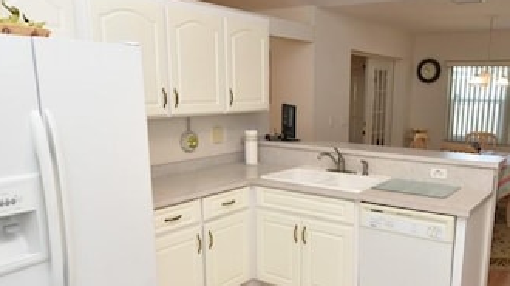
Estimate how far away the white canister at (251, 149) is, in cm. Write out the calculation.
Endpoints: (251, 129), (251, 165)
Real size ≈ 30.6 cm
Apparent size = 165 - 129 = 36 px
Focal length ≈ 440 px
Distance from the camera = focal length · real size / apparent size = 440 · 30.6 / 36 = 374.0 cm
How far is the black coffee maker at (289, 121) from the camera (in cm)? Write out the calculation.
Endpoints: (288, 103), (288, 140)
Real size ≈ 32.6 cm
Apparent size = 140 - 103 = 37 px
Distance from the camera = focal length · real size / apparent size = 440 · 32.6 / 37 = 387.7 cm
